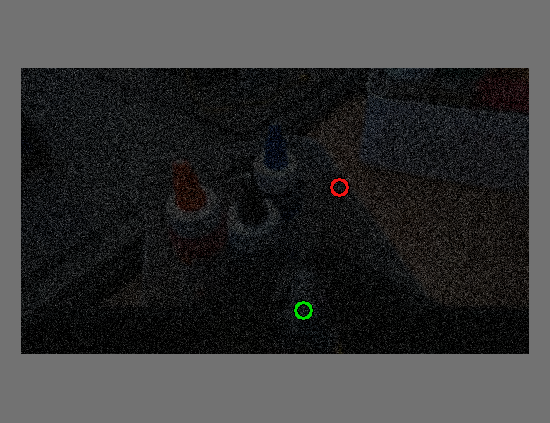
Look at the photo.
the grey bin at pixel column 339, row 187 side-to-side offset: right 1.4 in
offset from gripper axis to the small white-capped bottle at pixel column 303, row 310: right 0.3 in; down 2.5 in
